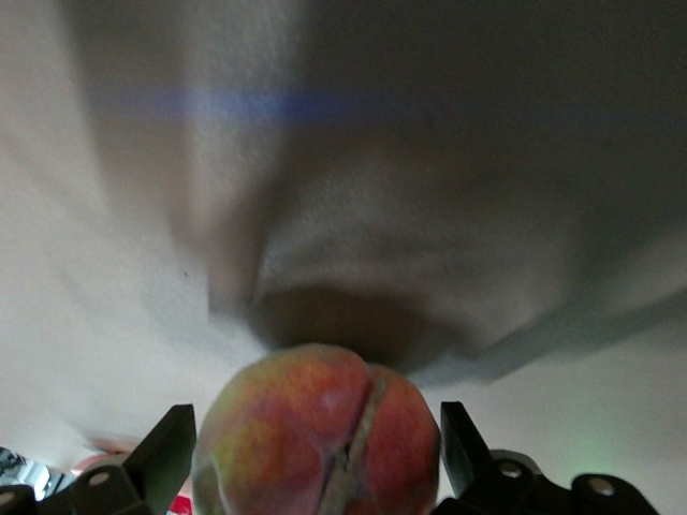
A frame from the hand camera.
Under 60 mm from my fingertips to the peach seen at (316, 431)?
yes
